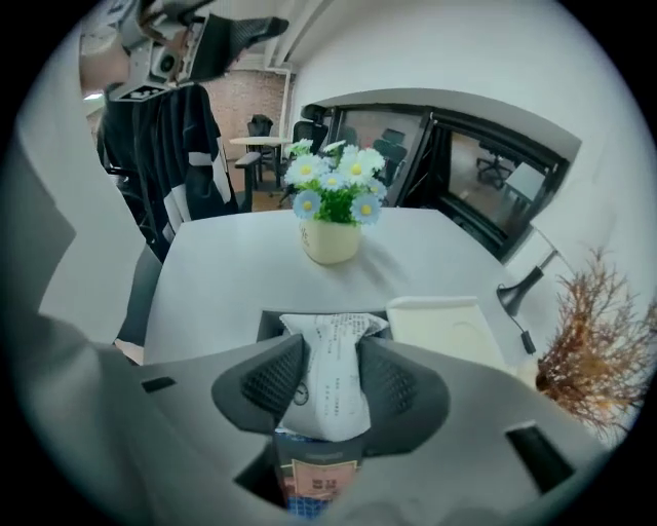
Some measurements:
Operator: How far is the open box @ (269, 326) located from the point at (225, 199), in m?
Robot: 0.469 metres
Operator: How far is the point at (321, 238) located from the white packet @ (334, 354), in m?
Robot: 0.166 metres
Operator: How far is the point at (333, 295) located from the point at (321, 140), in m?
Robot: 1.936 metres
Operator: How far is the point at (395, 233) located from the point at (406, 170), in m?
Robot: 1.019 metres
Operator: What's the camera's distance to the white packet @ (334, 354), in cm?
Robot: 10.3 centimetres
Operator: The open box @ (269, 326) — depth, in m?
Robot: 0.140 metres
